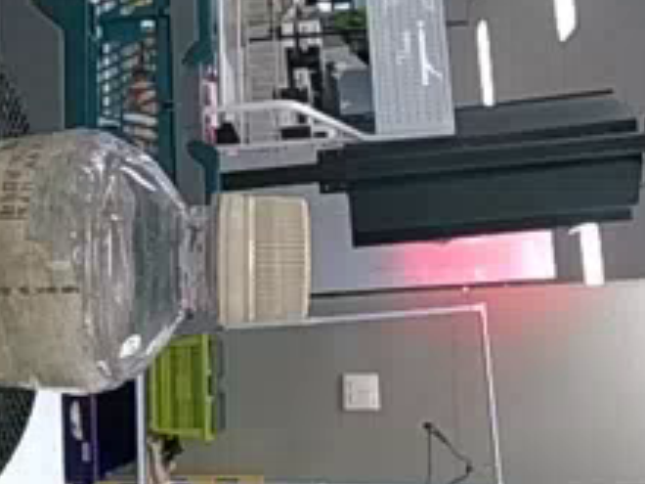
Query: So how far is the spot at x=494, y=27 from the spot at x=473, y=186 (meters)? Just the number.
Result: 5.59
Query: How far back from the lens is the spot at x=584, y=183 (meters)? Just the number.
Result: 1.64
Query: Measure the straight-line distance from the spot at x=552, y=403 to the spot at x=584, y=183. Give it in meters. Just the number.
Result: 0.92
